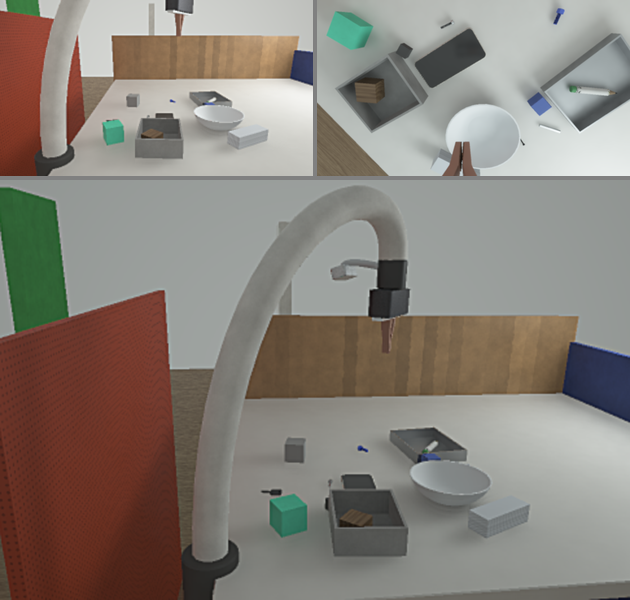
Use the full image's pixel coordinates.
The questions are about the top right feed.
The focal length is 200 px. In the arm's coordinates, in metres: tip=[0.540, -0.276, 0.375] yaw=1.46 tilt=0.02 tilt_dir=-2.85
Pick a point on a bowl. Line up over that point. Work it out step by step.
Bowl: at (485, 134)
Where the gripper would land: (470, 70)
Error right in the picture ≈ 0.033 m
Error up in the picture ≈ -0.159 m
Picture right, in the arm's axes = (cos(yaw), sin(yaw)) = (cos(1.46), sin(1.46)) = (0.111, 0.994)
Picture up, in the arm's axes = (-sin(yaw), cos(yaw)) = (-0.994, 0.111)
Move = error right × picture right + error up × picture up = 0.033 × (0.111, 0.994) + (-0.159) × (-0.994, 0.111) = (0.162, 0.015) m
Goal = tip + move = (0.540, -0.276) + (0.162, 0.015) = (0.702, -0.261) m
Length of the move = √(0.162² + 0.015²) = 0.163 m
Lined up to begin with (within 0.02 m)? 0.163 ≥ 0.02, so no
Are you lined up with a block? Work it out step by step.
Block: at (538, 104)
Where the gripper would land: (470, 70)
Error right in the picture ≈ 0.145 m
Error up in the picture ≈ -0.069 m
Picture right, in the arm's axes = (cos(yaw), sin(yaw)) = (cos(1.46), sin(1.46)) = (0.111, 0.994)
Picture up, in the arm's axes = (-sin(yaw), cos(yaw)) = (-0.994, 0.111)
Move = error right × picture right + error up × picture up = 0.145 × (0.111, 0.994) + (-0.069) × (-0.994, 0.111) = (0.085, 0.136) m
Goal = tip + move = (0.540, -0.276) + (0.085, 0.136) = (0.625, -0.140) m
Length of the move = √(0.085² + 0.136²) = 0.160 m
Lined up (within 0.02 m)? 0.160 ≥ 0.02, so no
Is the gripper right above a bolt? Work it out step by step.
Bolt: at (448, 24)
Where the gripper would land: (470, 70)
Error right in the picture ≈ -0.043 m
Error up in the picture ≈ 0.095 m
Picture right, in the arm's axes = (cos(yaw), sin(yaw)) = (cos(1.46), sin(1.46)) = (0.111, 0.994)
Picture up, in the arm's axes = (-sin(yaw), cos(yaw)) = (-0.994, 0.111)
Move = error right × picture right + error up × picture up = -0.043 × (0.111, 0.994) + 0.095 × (-0.994, 0.111) = (-0.099, -0.032) m
Goal = tip + move = (0.540, -0.276) + (-0.099, -0.032) = (0.441, -0.308) m
Length of the move = √((-0.099)² + (-0.032)²) = 0.104 m
Lined up (within 0.02 m)? 0.104 ≥ 0.02, so no
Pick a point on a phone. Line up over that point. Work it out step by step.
Phone: at (450, 58)
Where the gripper would land: (470, 70)
Error right in the picture ≈ -0.040 m
Error up in the picture ≈ 0.028 m
Picture right, in the arm's axes = (cos(yaw), sin(yaw)) = (cos(1.46), sin(1.46)) = (0.111, 0.994)
Picture up, in the arm's axes = (-sin(yaw), cos(yaw)) = (-0.994, 0.111)
Move = error right × picture right + error up × picture up = -0.040 × (0.111, 0.994) + 0.028 × (-0.994, 0.111) = (-0.032, -0.037) m
Goal = tip + move = (0.540, -0.276) + (-0.032, -0.037) = (0.508, -0.313) m
Length of the move = √((-0.032)² + (-0.037)²) = 0.049 m
Lined up to begin with (within 0.02 m)? 0.049 ≥ 0.02, so no
